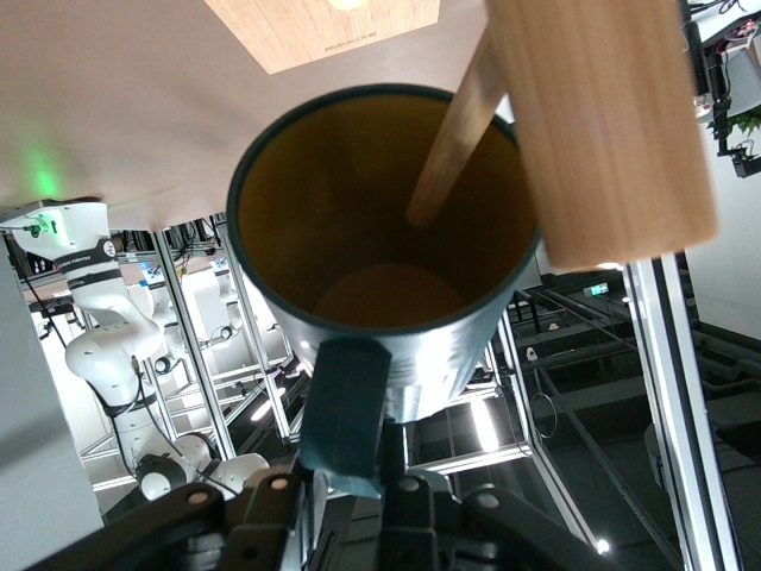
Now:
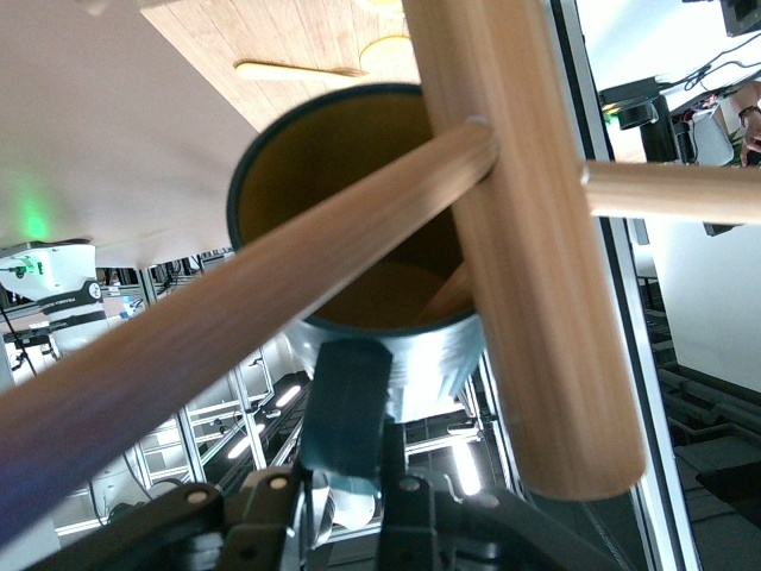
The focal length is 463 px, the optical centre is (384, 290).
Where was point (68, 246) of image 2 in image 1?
[80, 205]
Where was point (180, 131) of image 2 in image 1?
[180, 68]
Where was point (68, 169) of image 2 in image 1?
[70, 114]
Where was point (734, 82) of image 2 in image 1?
out of view
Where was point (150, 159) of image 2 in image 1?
[153, 103]
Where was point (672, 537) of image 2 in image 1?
[695, 470]
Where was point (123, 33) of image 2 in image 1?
out of view
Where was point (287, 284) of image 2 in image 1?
moved
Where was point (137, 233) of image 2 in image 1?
[148, 191]
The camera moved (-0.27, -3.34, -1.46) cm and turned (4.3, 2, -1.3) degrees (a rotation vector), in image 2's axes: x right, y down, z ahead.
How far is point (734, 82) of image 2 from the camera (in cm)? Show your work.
Same point in image 1: out of view, so can't triangulate
Depth ≈ 108.3 cm
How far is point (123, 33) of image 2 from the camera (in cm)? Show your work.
Same point in image 1: out of view, so can't triangulate
Depth ≈ 37.1 cm
